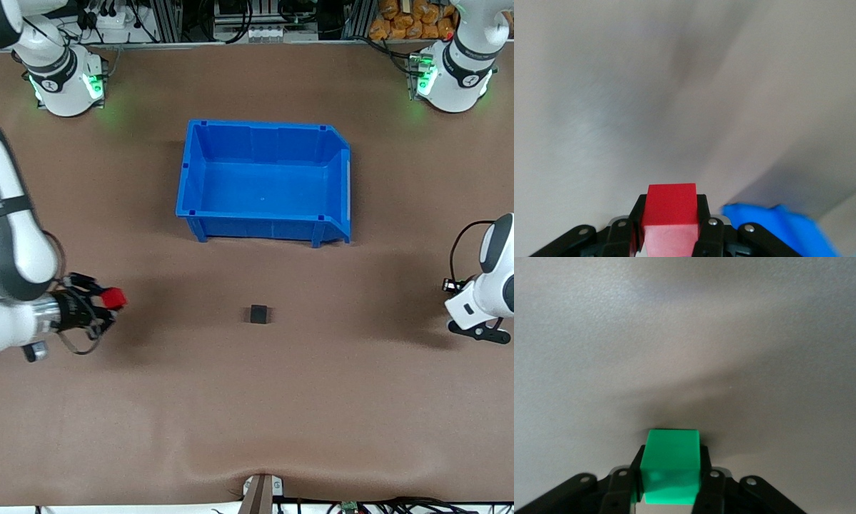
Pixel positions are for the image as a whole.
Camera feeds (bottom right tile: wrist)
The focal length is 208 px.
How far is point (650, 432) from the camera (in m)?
0.145
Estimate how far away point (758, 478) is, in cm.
10.9
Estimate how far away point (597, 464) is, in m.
0.166
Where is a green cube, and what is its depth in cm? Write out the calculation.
Pixel: (671, 463)
Edge pixels: (640, 467), (699, 467)
Span in pixels = 699 - 640 = 59 px
Physical span ≈ 3.5 cm
Distance from the camera = focal length × physical span / span in pixels = 208 × 3.5 / 59 = 12.3 cm
